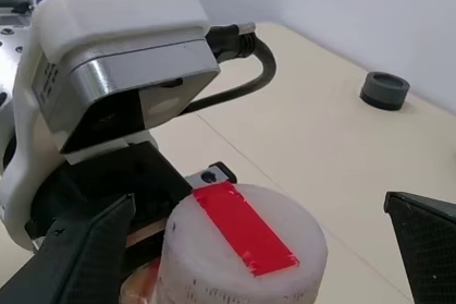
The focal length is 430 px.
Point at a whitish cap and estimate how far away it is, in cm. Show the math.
Position in the image: (245, 253)
Edges: (161, 260), (318, 290)
Apparent span = √((318 − 161)² + (290 − 260)²) = 160 px
Actual span ≈ 3.8 cm
Depth = focal length × actual span / apparent span = 430 × 3.8 / 160 = 10.2 cm
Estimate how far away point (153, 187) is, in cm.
14.2
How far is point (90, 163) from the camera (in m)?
0.144
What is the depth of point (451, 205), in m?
0.087
